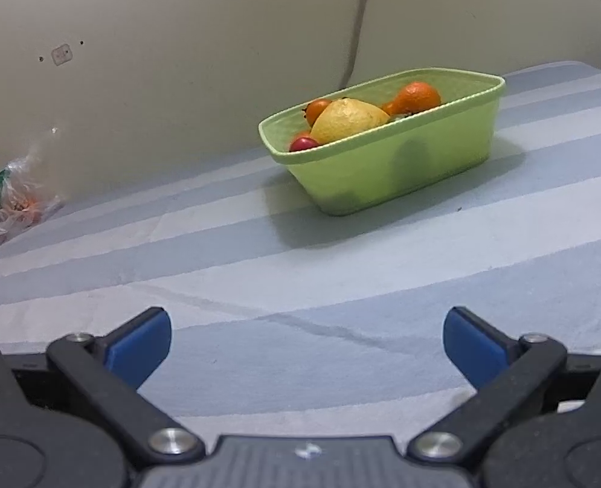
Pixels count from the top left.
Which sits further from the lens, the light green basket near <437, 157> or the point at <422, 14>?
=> The point at <422, 14> is more distant.
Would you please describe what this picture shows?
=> A light green basket holding a yellow fruit and several orange and red ones sits on a blue-and-white striped cloth near a plain wall, with a gripper's blue-padded fingers in the foreground and part of a clear plastic bag at the left edge.
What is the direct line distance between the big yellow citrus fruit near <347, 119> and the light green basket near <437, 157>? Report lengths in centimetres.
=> Roughly 6.7 centimetres.
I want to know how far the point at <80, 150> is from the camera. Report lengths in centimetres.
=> Roughly 60.7 centimetres from the viewpoint.
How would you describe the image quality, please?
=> Slightly soft and grainy, but clear enough
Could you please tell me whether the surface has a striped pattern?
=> Yes, it is striped.
